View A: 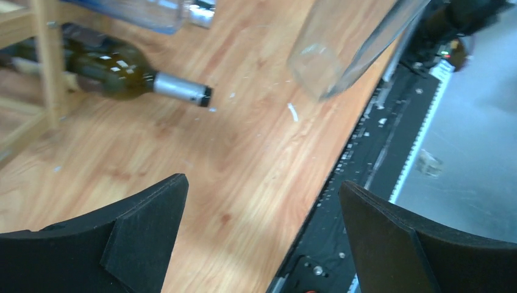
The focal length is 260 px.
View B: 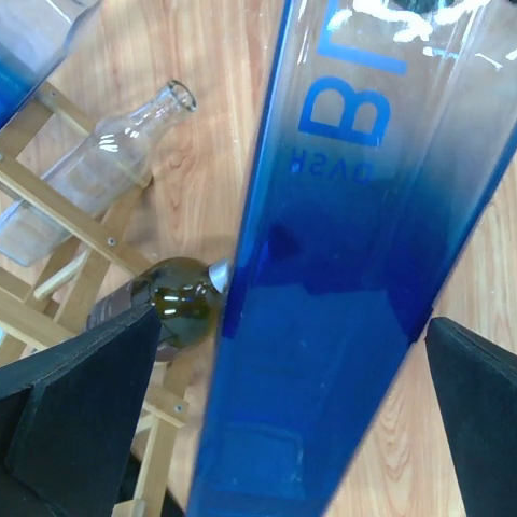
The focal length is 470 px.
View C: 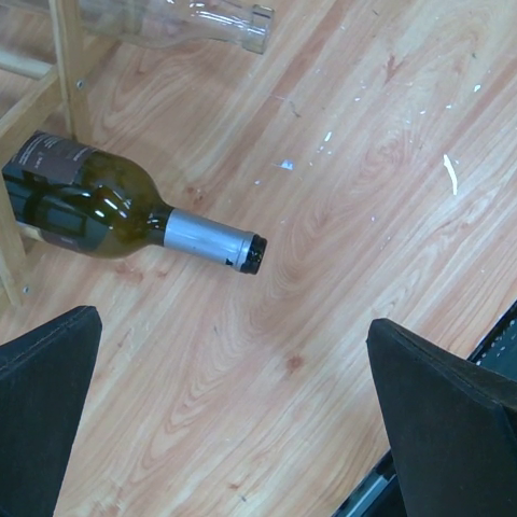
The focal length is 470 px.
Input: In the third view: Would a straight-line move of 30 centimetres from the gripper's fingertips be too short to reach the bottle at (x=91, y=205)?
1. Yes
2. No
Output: 2. No
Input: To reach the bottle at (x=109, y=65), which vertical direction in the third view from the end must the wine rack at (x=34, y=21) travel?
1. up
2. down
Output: 2. down
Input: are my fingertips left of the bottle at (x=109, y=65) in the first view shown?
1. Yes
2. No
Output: 2. No
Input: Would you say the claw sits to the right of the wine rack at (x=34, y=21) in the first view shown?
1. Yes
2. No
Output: 1. Yes
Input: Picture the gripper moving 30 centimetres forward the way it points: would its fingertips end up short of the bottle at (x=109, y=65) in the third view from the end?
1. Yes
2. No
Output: 2. No
